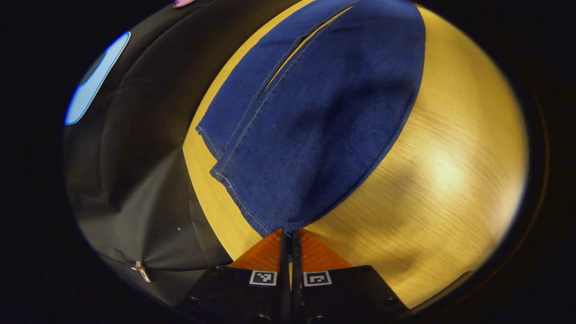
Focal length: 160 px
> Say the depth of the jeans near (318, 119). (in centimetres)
I'd estimate 14.5cm.
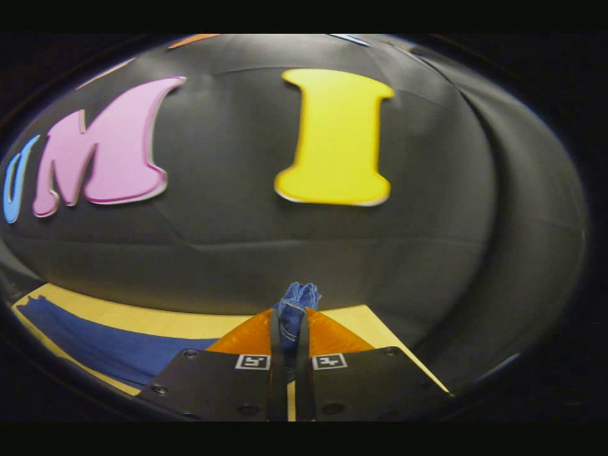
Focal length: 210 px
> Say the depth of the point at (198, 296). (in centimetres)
I'd estimate 33.8cm.
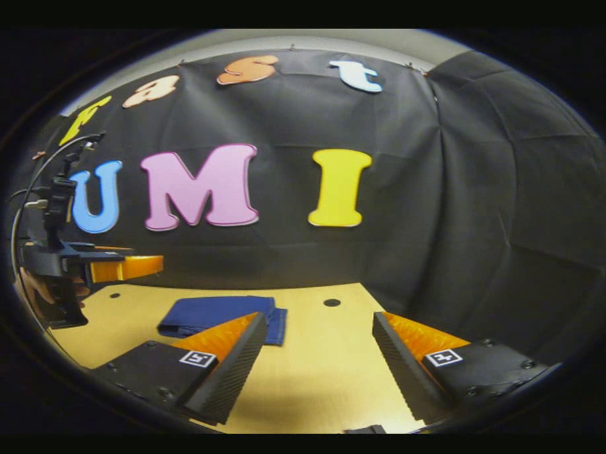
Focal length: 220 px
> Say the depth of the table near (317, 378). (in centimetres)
I'd estimate 32.8cm.
